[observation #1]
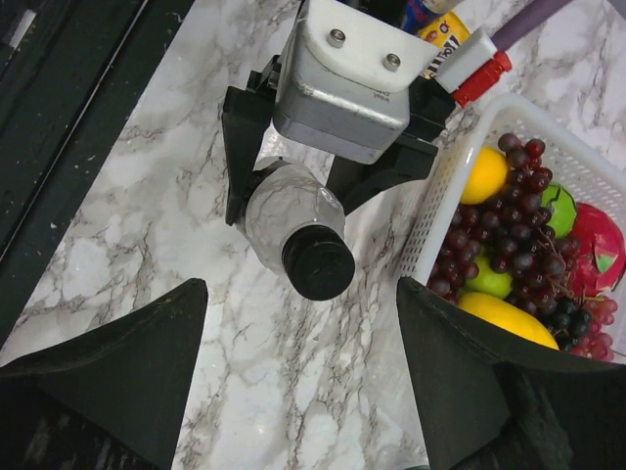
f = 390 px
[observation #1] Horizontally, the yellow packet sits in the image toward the right.
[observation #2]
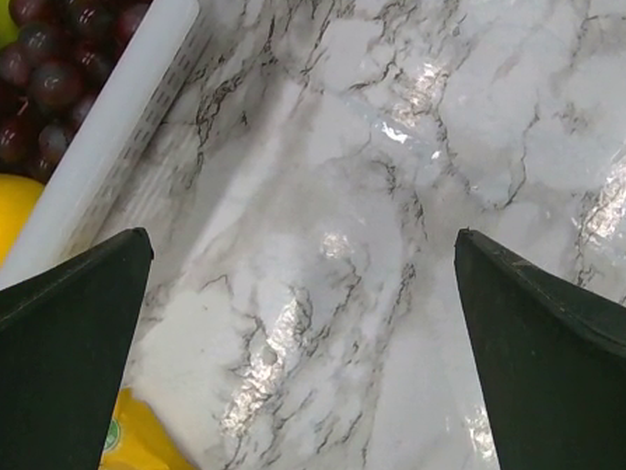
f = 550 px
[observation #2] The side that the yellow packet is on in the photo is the left.
